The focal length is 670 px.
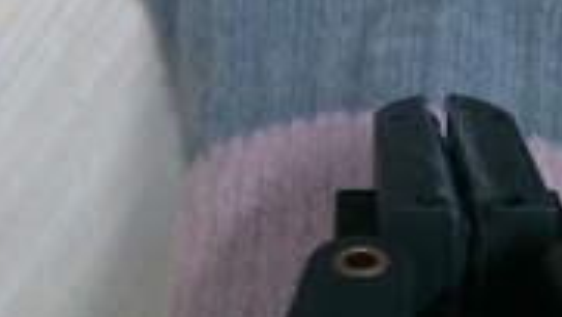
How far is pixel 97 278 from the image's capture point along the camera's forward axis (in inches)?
6.10

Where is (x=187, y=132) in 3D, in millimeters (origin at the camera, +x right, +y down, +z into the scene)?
(-22, -7, 166)

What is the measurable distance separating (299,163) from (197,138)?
27 millimetres

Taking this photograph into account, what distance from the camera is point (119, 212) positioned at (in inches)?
6.29

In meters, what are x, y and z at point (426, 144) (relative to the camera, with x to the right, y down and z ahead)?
(0.021, -0.002, 0.096)

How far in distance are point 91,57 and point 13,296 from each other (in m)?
0.06

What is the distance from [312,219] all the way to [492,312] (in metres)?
0.06

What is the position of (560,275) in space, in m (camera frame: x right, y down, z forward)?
(0.030, 0.012, 0.069)

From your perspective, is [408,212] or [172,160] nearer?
[408,212]

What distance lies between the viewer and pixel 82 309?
152 mm

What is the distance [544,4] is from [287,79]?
0.246 ft

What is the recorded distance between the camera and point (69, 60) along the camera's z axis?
0.17 metres

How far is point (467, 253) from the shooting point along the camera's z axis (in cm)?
8.2

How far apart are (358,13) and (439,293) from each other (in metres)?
0.10

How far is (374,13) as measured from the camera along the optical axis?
0.558 ft

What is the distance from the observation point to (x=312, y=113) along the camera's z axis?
0.525 ft

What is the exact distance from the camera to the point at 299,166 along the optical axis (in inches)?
5.89

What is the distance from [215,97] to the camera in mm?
161

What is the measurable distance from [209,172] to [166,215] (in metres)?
0.02

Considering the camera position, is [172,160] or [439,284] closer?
[439,284]
